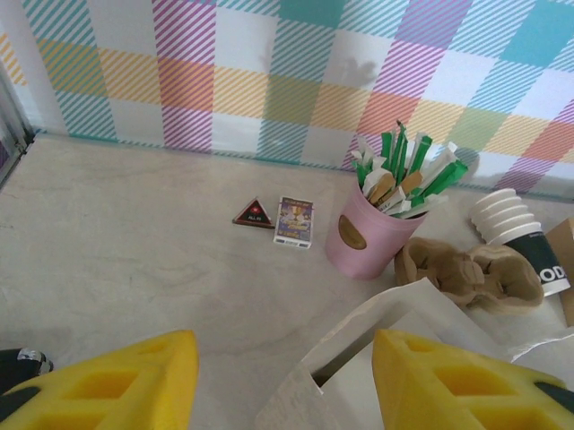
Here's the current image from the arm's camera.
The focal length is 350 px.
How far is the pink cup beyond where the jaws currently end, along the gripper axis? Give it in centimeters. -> Approximately 34.6cm.
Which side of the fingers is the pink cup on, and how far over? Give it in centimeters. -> Right: 11.3cm.
